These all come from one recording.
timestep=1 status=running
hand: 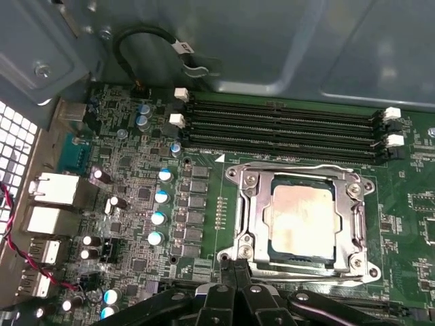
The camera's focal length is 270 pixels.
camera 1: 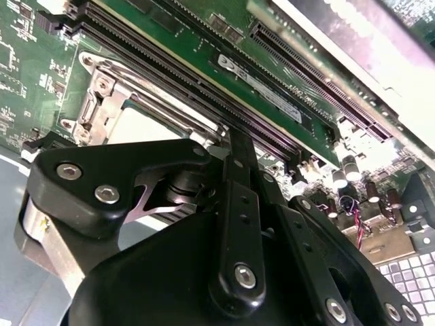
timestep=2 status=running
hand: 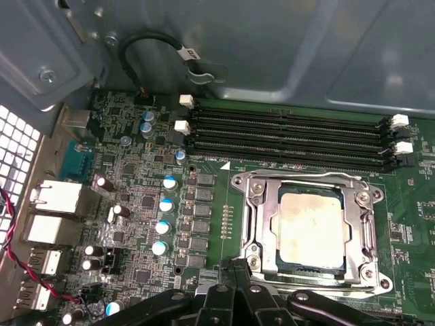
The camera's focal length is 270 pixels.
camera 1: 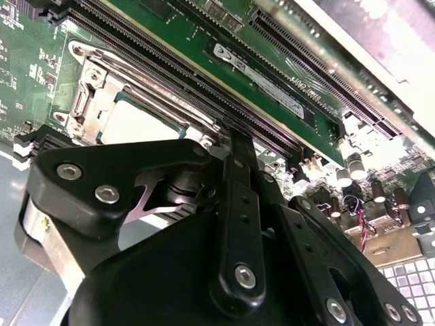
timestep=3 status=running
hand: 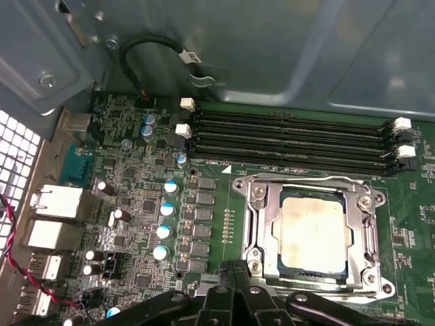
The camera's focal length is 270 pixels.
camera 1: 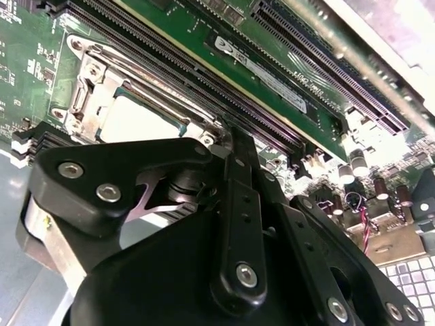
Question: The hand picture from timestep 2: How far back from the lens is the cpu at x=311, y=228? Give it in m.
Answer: Around 0.17 metres.

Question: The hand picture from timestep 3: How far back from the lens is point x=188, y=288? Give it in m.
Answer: Around 0.16 metres.

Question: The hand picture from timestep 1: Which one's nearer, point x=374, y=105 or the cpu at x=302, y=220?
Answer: The cpu at x=302, y=220.

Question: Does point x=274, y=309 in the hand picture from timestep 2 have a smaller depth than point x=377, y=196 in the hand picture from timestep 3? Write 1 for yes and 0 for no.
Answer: 1

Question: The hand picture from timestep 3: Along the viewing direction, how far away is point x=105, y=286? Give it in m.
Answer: Around 0.16 metres.

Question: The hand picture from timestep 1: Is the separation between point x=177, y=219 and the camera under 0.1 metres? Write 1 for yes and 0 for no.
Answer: 0

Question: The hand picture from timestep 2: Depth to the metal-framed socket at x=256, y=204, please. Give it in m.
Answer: Around 0.17 metres.

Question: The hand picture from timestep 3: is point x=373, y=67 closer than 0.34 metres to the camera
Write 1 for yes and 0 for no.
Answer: 1

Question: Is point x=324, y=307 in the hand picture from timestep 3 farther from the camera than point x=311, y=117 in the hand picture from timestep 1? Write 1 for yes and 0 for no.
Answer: 0

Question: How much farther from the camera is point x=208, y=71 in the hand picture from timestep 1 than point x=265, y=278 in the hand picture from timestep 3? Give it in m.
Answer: 0.03 metres.

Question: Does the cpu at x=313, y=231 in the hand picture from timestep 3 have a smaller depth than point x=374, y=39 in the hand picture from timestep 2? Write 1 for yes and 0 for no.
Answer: 0

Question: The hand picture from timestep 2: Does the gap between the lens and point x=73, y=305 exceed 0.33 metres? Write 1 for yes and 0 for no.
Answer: 0

